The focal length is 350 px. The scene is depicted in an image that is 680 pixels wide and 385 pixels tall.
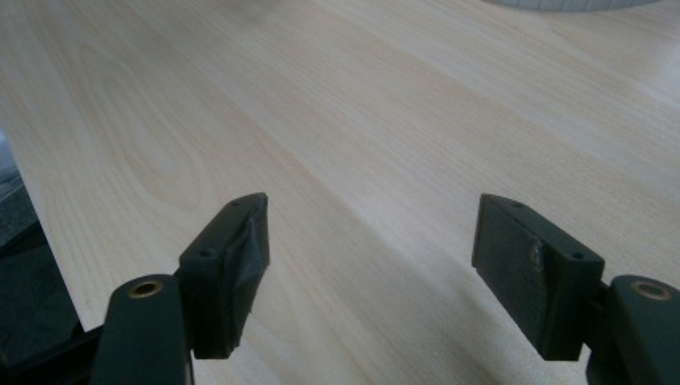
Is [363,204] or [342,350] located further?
[363,204]

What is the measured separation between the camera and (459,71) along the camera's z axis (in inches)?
6.60

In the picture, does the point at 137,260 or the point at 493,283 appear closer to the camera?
the point at 493,283

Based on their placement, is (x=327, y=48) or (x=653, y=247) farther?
(x=327, y=48)

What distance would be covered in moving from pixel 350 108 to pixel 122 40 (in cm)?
17.2

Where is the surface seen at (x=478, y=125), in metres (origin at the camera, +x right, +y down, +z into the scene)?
(0.061, -0.029, 0.151)

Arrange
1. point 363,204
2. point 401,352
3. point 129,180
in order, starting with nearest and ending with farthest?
point 401,352, point 363,204, point 129,180

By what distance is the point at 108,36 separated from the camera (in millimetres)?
235

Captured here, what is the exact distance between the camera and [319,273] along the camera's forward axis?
13.3 cm

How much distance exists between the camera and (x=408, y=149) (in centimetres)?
15.2

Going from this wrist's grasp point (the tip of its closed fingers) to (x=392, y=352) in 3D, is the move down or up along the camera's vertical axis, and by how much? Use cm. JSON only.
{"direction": "down", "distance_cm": 4.7}

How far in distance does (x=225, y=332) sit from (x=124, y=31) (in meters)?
0.248

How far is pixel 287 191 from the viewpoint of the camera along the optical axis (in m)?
0.152

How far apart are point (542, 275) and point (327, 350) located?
75mm

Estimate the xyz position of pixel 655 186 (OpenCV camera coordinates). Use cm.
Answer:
(11.5, -0.2, 12.7)

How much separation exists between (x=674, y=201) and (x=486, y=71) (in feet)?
0.290

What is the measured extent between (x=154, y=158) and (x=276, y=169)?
6.7cm

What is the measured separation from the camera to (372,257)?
0.132m

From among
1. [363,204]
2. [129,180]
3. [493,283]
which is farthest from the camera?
[129,180]

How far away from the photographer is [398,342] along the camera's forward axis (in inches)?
4.60

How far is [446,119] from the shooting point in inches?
6.14

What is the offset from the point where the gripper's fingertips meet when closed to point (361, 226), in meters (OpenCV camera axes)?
(0.000, 0.007, 0.026)

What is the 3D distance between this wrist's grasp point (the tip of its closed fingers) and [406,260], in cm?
3.0

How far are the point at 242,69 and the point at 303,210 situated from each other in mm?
99

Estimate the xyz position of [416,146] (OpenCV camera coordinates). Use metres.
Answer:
(0.033, -0.020, 0.152)

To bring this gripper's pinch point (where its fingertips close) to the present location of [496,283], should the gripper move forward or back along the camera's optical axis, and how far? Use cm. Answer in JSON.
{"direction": "back", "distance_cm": 2.3}

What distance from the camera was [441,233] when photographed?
132 millimetres
